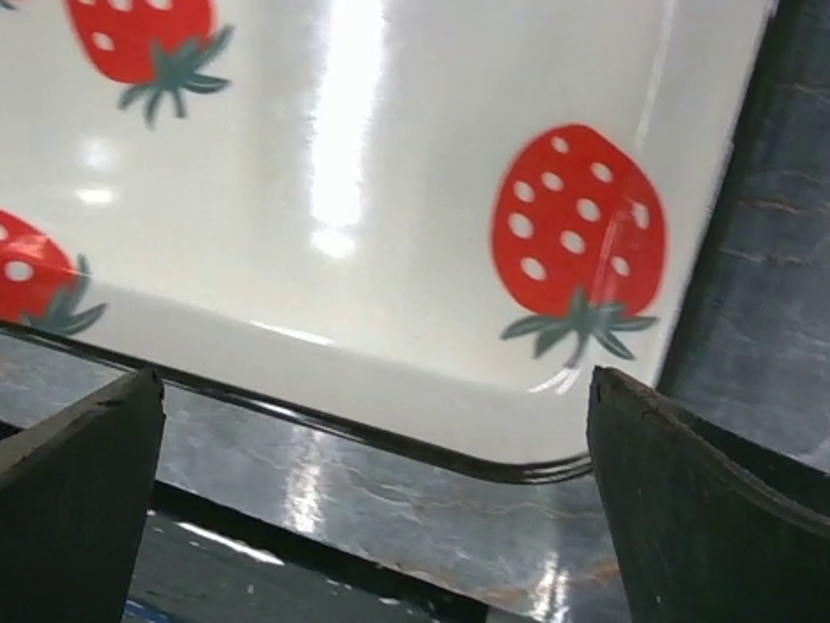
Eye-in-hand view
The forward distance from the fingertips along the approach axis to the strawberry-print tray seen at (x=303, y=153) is 8.0 centimetres.
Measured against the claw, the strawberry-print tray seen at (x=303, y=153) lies left.
